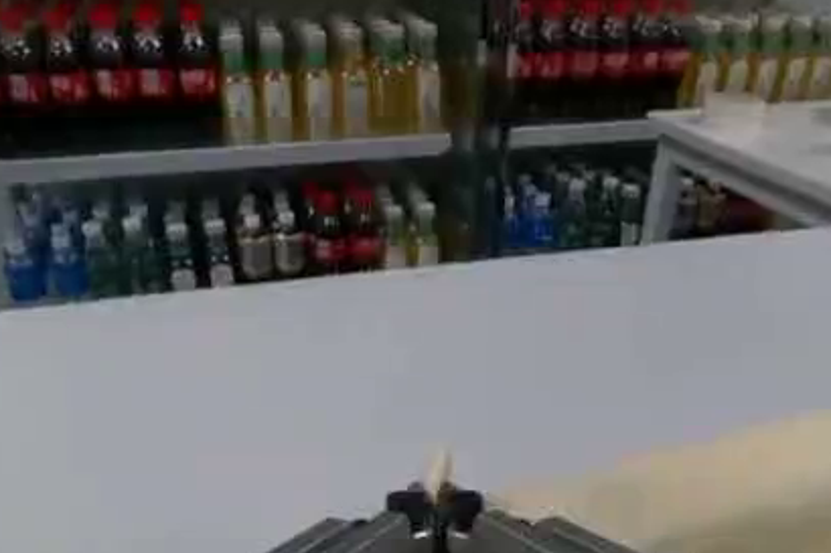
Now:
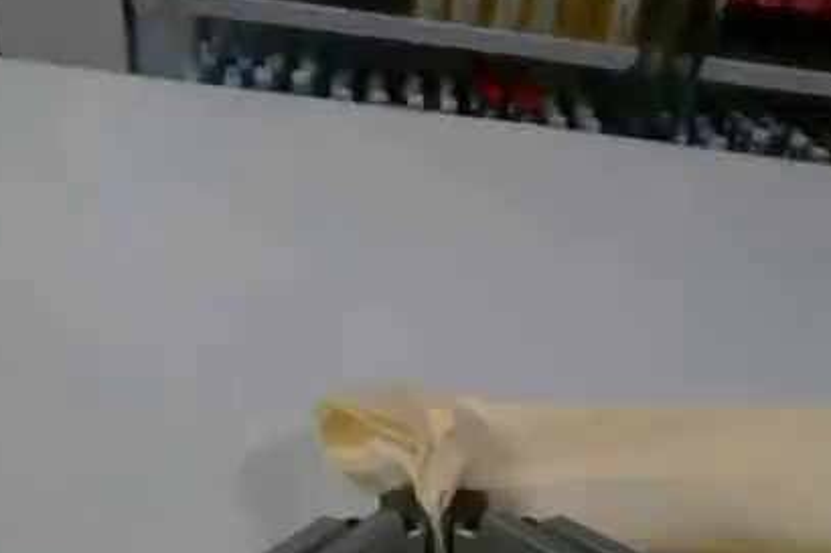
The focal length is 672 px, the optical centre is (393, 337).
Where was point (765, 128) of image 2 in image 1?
[579, 177]
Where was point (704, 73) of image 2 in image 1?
[512, 142]
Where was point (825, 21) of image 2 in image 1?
[602, 81]
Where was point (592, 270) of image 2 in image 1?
[442, 445]
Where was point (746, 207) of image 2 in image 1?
[572, 318]
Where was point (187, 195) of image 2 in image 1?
[7, 473]
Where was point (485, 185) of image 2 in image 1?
[323, 363]
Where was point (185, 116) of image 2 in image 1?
out of view
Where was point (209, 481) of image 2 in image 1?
out of view
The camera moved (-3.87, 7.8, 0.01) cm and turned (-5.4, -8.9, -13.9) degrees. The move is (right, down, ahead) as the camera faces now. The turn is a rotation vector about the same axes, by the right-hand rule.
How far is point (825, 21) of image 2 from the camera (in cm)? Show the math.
Match in image 1: (602, 81)
Lens distortion: small
With the camera's turn undone = (602, 81) rotated by (5.4, 8.9, 13.9) degrees = (806, 63)
Disparity in y = 63 - 21 = 42 px
Pixels from centre = 63 - 337 = -274 px
Depth = (focal length * move down - pixels from centre * move ahead) / disparity = (672 * 7.8 - (-274) * 0.01) / 42 = (5241.6 - (-2.74)) / 42 = 5244.34 / 42 = 124.9 cm
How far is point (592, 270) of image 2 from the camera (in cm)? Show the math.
Match in image 1: (442, 445)
Lens distortion: small
With the camera's turn undone = (442, 445) rotated by (5.4, 8.9, 13.9) degrees = (527, 404)
Disparity in y = 404 - 270 = 134 px
Pixels from centre = 404 - 337 = 67 px
Depth = (focal length * move down - pixels from centre * move ahead) / disparity = (672 * 7.8 - 67 * 0.01) / 134 = (5241.6 - 0.67) / 134 = 5240.93 / 134 = 39.1 cm
